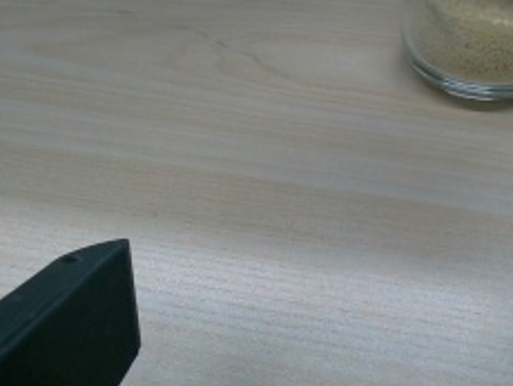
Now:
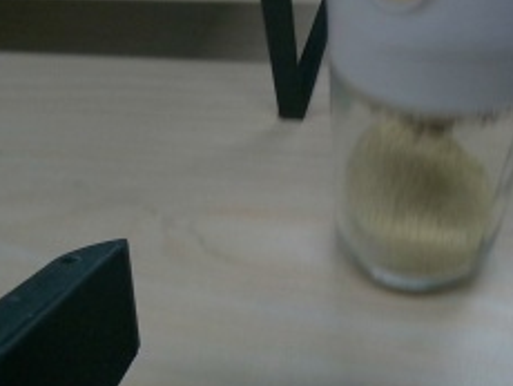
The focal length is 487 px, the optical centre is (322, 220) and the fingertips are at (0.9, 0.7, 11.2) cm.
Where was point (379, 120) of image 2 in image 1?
out of view
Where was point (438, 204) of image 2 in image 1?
out of view
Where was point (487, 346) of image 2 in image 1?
out of view
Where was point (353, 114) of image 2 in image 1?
out of view
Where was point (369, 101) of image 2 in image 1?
out of view
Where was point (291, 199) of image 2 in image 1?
[348, 29]
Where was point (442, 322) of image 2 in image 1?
[512, 133]
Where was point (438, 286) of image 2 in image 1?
[508, 98]
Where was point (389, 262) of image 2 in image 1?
[463, 61]
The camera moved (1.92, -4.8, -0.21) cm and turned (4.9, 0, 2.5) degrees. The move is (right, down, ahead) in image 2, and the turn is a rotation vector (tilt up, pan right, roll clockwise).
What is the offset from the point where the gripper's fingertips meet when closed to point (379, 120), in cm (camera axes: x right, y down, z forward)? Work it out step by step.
In image 1: out of view, so can't triangulate
Depth ≈ 12.0 cm
Right of the camera = (x - centre x) × depth / focal length = (379 - 322) × 12.0 / 487 = 1.4 cm
Down from the camera = (y - centre y) × depth / focal length = (120 - 220) × 12.0 / 487 = -2.5 cm
From the fingertips = (right, down, depth) - fingertips = (1.4, -2.5, 12.0) - (0.9, 0.7, 11.2) = (0.5, -3.2, 0.8) cm
Between the fingers? no
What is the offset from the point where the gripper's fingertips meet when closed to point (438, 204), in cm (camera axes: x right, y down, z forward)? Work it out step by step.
In image 1: out of view, so can't triangulate
Depth ≈ 13.2 cm
Right of the camera = (x - centre x) × depth / focal length = (438 - 322) × 13.2 / 487 = 3.1 cm
Down from the camera = (y - centre y) × depth / focal length = (204 - 220) × 13.2 / 487 = -0.4 cm
From the fingertips = (right, down, depth) - fingertips = (3.1, -0.4, 13.2) - (0.9, 0.7, 11.2) = (2.2, -1.1, 2.0) cm
Between the fingers? no
